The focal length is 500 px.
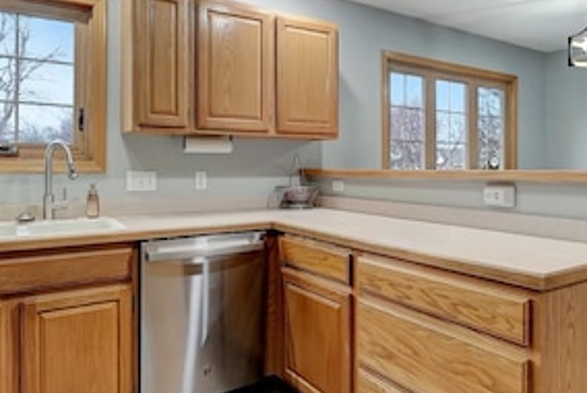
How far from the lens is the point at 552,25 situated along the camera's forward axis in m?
4.28

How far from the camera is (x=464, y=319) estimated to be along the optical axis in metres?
1.53

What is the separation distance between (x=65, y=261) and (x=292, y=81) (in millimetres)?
1631

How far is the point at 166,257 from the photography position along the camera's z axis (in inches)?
89.3

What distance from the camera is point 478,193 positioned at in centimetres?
220

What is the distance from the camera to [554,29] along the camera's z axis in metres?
4.41

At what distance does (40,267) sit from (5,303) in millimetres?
170

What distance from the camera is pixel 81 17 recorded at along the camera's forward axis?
272 centimetres

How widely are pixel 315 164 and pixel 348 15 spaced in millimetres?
1195

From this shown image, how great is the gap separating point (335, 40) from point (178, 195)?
1397 mm

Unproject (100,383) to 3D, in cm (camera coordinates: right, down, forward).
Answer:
(-81, 78, 220)

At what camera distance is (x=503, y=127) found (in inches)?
200

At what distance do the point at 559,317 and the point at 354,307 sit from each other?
2.76ft

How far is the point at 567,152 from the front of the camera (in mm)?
5173

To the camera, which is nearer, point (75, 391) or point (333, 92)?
point (75, 391)

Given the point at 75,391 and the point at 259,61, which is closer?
the point at 75,391

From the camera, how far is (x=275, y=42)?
2933mm

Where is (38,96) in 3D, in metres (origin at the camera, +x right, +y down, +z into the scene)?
(-1.33, -0.54, 2.64)

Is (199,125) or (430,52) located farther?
(430,52)

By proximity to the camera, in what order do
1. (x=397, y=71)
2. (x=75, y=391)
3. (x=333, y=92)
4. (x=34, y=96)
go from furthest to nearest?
1. (x=397, y=71)
2. (x=333, y=92)
3. (x=34, y=96)
4. (x=75, y=391)

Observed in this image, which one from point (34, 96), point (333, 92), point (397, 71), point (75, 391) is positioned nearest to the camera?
point (75, 391)

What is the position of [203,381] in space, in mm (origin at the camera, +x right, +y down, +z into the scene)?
(-418, 866, 2438)

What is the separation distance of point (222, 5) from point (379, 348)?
1985 millimetres
